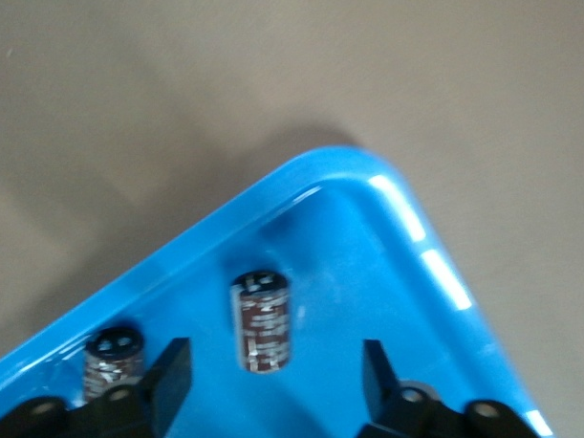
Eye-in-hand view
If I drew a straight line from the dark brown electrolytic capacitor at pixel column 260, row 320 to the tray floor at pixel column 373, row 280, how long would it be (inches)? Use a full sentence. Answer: The vector from the dark brown electrolytic capacitor at pixel column 260, row 320 to the tray floor at pixel column 373, row 280 has a length of 2.6 inches.
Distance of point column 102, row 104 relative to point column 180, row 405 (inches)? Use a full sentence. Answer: A straight line from point column 180, row 405 to point column 102, row 104 would be 5.5 inches long.
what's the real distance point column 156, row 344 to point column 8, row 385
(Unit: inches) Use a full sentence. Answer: The straight-line distance between point column 156, row 344 and point column 8, row 385 is 2.9 inches.
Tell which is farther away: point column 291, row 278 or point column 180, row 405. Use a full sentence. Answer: From the camera's viewpoint, the farther of point column 291, row 278 and point column 180, row 405 is point column 291, row 278.
